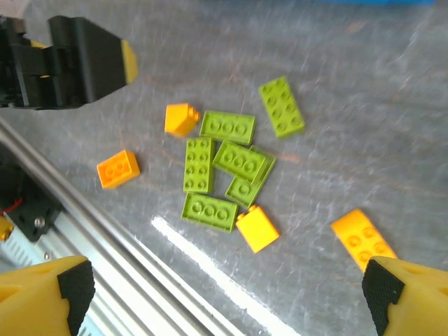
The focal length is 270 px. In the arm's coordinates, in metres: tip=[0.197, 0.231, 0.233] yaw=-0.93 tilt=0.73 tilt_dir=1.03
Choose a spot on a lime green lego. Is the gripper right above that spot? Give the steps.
Lime green lego: pixel (234, 127)
Where the gripper would land: (291, 238)
Error right in the picture ≈ -0.060 m
Error up in the picture ≈ 0.127 m
Picture right, in the arm's axes = (cos(yaw), sin(yaw)) = (cos(-0.93), sin(-0.93)) = (0.598, -0.802)
Picture up, in the arm's axes = (-sin(yaw), cos(yaw)) = (0.802, 0.598)
Move = error right × picture right + error up × picture up = -0.060 × (0.598, -0.802) + 0.127 × (0.802, 0.598) = (0.066, 0.124) m
New position = tip + move = (0.197, 0.231) + (0.066, 0.124) = (0.263, 0.355) m
Length of the move = √(0.066² + 0.124²) = 0.140 m
Lined up (within 0.02 m)? 0.140 ≥ 0.02, so no
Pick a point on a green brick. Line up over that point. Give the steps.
Green brick: pixel (283, 112)
Where the gripper would land: (291, 238)
Error right in the picture ≈ 0.000 m
Error up in the picture ≈ 0.134 m
Picture right, in the arm's axes = (cos(yaw), sin(yaw)) = (cos(-0.93), sin(-0.93)) = (0.598, -0.802)
Picture up, in the arm's axes = (-sin(yaw), cos(yaw)) = (0.802, 0.598)
Move = error right × picture right + error up × picture up = 0.000 × (0.598, -0.802) + 0.134 × (0.802, 0.598) = (0.107, 0.080) m
New position = tip + move = (0.197, 0.231) + (0.107, 0.080) = (0.304, 0.311) m
Length of the move = √(0.107² + 0.080²) = 0.134 m
Lined up to begin with (within 0.02 m)? 0.134 ≥ 0.02, so no
